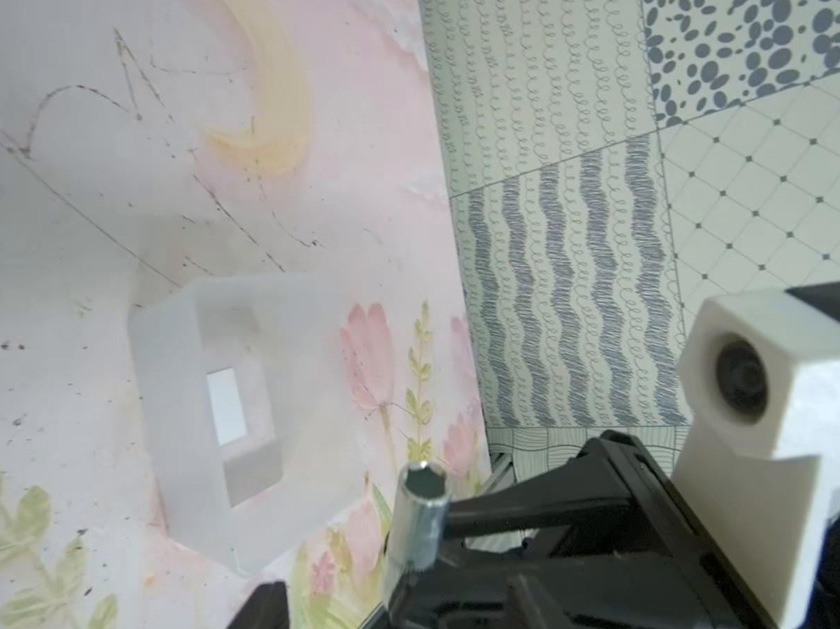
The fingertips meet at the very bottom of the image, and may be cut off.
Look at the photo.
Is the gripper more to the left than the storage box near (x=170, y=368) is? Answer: No.
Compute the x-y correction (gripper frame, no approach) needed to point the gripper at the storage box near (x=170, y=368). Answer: Left 4.6 in; down 1.4 in.
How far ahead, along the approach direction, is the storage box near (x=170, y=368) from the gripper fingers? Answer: 6.0 in.
